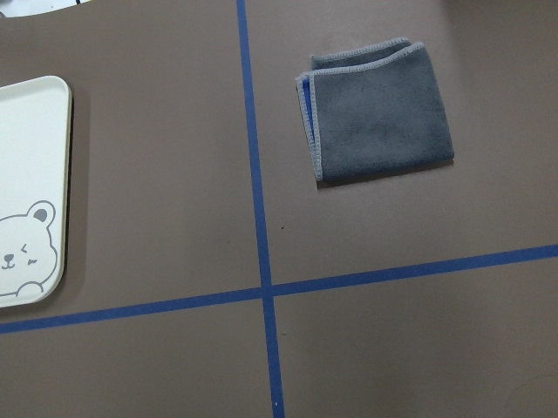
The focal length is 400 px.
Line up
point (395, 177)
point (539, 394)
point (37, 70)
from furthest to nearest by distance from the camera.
point (37, 70), point (395, 177), point (539, 394)

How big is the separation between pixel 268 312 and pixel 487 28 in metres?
0.348

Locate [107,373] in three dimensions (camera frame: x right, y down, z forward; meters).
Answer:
(-0.159, 0.153, 0.371)

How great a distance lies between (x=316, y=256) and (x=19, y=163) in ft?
1.167

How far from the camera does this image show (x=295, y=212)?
38.0 cm

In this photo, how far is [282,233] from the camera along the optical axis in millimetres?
377

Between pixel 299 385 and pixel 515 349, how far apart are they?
0.173 meters

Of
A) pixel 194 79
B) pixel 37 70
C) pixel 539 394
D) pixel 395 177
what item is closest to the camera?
pixel 539 394

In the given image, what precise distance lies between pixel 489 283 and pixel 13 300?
17.72 inches

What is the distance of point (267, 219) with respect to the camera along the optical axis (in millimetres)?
384

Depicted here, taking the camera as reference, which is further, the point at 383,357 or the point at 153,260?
the point at 153,260

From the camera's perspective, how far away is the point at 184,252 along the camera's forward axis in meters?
0.391

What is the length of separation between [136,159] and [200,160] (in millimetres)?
73

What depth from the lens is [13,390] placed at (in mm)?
384

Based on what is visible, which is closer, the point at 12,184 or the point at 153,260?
the point at 153,260

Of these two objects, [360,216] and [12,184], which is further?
[12,184]

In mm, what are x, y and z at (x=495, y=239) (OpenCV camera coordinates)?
(182, 26, 340)

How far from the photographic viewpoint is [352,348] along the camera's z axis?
0.337 m

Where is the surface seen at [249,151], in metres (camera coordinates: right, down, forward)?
(-0.031, -0.057, 0.408)

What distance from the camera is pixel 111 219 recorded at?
0.417 m

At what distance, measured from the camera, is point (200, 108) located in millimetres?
435

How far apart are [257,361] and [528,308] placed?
226 mm

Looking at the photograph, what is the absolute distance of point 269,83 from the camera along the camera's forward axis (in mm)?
427
